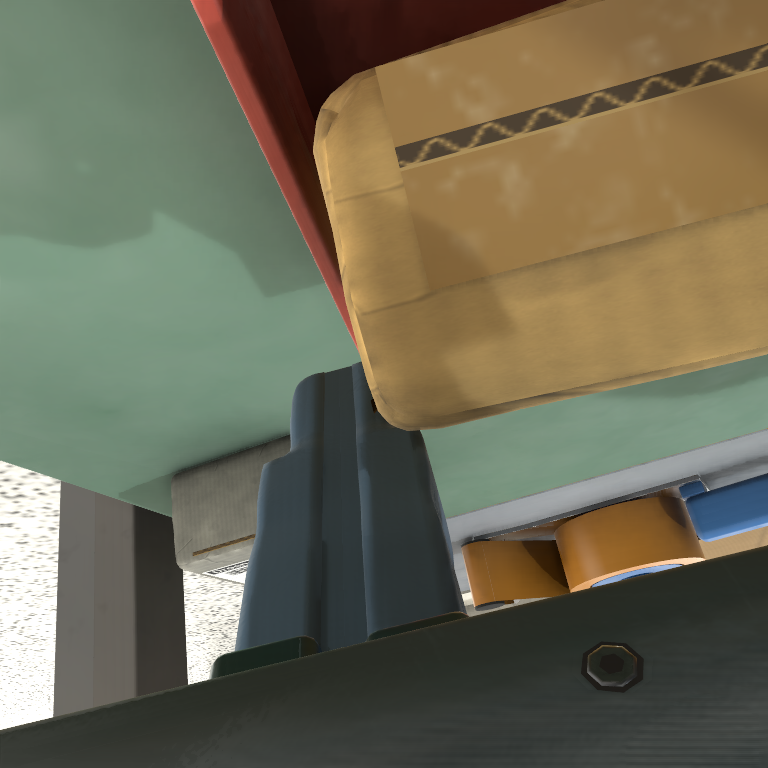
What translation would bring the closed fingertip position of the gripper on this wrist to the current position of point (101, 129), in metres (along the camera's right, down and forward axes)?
(-0.061, -0.066, 0.021)

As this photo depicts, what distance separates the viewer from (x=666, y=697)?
5.3 cm

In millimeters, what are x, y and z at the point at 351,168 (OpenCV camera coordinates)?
(-4, -27, 90)

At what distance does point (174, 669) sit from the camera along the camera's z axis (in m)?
0.441

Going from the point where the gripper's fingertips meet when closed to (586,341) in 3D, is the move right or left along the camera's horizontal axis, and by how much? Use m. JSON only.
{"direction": "right", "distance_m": 0.032}

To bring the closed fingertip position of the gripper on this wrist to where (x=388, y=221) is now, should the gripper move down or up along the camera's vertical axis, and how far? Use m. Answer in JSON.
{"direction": "up", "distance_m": 0.025}

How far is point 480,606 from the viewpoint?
566 millimetres

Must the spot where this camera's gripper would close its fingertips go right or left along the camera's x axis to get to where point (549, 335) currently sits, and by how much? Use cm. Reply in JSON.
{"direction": "right", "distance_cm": 2.7}

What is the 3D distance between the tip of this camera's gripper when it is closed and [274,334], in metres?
0.122

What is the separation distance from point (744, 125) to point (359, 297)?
0.164ft

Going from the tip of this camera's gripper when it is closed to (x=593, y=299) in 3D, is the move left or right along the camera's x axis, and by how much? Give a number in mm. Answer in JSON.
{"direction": "right", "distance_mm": 33}

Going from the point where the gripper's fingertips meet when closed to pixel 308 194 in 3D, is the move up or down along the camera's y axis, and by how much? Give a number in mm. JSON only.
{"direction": "up", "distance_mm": 42}

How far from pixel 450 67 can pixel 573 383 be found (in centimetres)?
4.1

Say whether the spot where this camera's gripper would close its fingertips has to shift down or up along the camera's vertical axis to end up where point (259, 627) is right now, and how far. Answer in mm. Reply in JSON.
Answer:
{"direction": "down", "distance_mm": 25}

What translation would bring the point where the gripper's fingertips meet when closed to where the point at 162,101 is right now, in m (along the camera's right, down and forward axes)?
(-0.045, -0.071, 0.017)

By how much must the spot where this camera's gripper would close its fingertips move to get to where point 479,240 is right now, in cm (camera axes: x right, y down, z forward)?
(1.8, -2.3, -6.4)

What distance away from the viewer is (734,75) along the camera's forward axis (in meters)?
0.085

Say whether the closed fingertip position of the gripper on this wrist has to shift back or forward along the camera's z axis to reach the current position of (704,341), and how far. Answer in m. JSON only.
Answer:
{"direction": "back", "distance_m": 0.064}

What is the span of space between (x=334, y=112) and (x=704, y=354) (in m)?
0.057

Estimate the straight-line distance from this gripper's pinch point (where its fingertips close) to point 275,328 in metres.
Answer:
0.119
